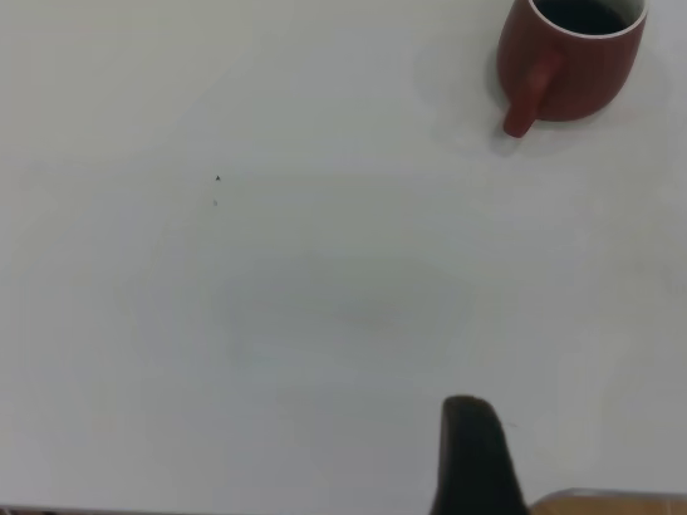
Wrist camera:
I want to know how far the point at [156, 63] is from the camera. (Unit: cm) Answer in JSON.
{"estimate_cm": 59.7}

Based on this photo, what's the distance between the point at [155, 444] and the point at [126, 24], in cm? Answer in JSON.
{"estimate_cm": 33.7}

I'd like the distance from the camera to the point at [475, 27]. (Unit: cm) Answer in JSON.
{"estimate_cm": 60.7}

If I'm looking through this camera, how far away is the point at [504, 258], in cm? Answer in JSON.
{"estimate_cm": 51.9}

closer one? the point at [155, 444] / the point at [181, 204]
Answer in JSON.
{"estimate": "point at [155, 444]"}

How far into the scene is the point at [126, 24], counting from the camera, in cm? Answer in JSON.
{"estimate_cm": 61.5}

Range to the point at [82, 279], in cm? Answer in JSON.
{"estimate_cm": 51.8}

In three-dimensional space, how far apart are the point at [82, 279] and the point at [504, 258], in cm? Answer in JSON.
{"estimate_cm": 28.4}

